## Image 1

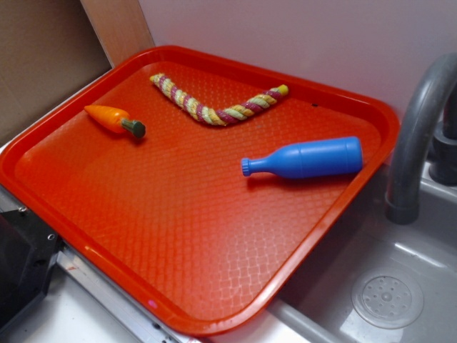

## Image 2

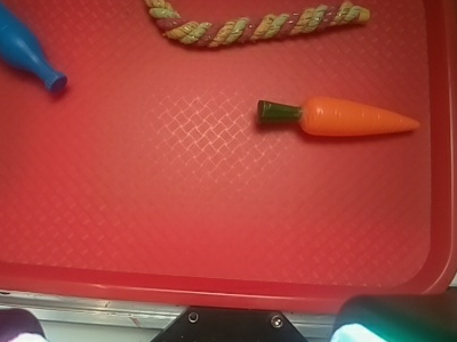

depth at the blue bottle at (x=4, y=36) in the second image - 0.270 m
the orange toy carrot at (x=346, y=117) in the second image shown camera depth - 0.301 m
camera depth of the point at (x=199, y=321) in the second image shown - 0.265 m
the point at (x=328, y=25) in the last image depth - 0.322 m
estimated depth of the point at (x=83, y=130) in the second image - 0.290 m
